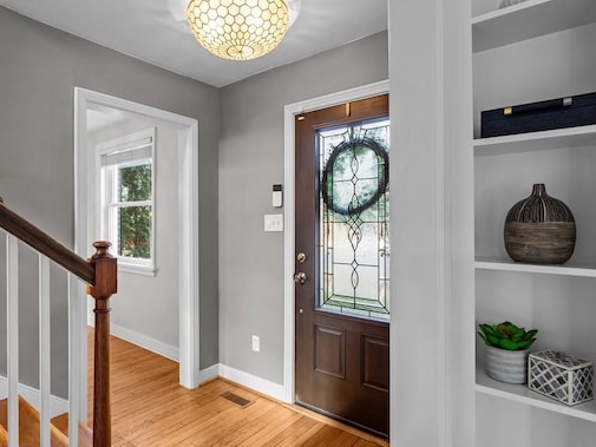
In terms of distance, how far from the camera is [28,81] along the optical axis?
196 centimetres

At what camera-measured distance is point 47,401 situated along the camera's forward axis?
1.16 meters

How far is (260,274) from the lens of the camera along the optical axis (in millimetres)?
2811

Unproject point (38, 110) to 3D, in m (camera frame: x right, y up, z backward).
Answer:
(-1.48, 0.64, -2.00)

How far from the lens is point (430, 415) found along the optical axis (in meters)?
1.35

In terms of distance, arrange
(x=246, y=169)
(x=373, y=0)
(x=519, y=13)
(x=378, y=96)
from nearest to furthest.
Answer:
(x=519, y=13), (x=373, y=0), (x=378, y=96), (x=246, y=169)

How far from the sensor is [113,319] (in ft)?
13.6

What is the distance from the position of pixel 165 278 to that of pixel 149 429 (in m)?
1.56

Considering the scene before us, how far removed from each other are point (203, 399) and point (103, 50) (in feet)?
8.19

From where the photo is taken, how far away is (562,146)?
1330 millimetres

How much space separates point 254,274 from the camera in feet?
9.34

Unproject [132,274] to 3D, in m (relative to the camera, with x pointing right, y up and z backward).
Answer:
(-1.81, -0.55, -3.93)

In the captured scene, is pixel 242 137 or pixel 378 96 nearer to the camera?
pixel 378 96

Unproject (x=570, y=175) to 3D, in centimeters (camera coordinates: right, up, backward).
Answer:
(93, 17, -133)

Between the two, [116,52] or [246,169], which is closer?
[116,52]

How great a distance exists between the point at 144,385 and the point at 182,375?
11.9 inches

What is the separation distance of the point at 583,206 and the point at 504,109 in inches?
16.8

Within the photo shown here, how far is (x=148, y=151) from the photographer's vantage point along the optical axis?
3.75 metres

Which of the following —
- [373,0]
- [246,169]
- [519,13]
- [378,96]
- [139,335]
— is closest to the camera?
[519,13]

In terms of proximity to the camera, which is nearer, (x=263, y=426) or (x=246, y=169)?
(x=263, y=426)

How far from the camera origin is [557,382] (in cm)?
121

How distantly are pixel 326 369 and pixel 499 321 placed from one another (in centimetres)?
133

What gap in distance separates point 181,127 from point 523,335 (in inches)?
99.2
